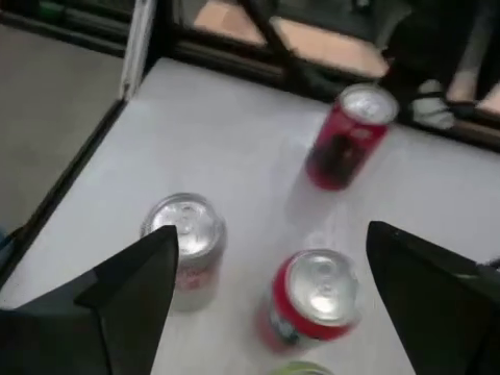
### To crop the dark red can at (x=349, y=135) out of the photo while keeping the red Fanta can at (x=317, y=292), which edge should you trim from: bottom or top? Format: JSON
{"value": "top"}

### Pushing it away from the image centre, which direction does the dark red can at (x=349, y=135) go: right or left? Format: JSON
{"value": "right"}

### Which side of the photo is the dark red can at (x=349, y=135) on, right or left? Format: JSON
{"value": "right"}

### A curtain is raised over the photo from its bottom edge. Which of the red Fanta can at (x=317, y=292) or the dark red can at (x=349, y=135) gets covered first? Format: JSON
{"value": "the red Fanta can"}

